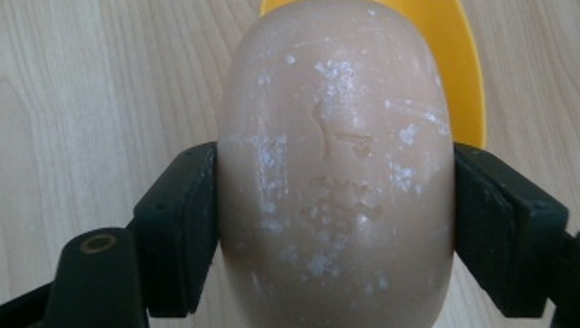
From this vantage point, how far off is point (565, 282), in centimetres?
approx. 6.3 centimetres

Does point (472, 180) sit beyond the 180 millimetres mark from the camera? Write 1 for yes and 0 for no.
0

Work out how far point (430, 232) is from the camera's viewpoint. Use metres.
approx. 0.072 metres

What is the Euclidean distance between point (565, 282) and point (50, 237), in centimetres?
approx. 20.2 centimetres

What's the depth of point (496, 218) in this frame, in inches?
approx. 2.7 inches

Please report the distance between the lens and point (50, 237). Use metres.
approx. 0.184 metres

